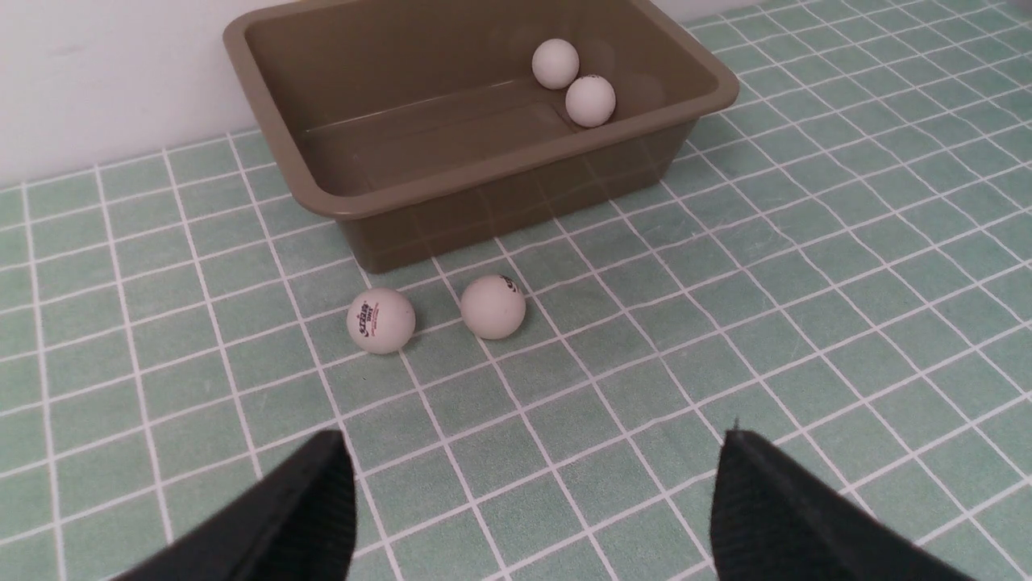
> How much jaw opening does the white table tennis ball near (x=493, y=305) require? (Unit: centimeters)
3.8
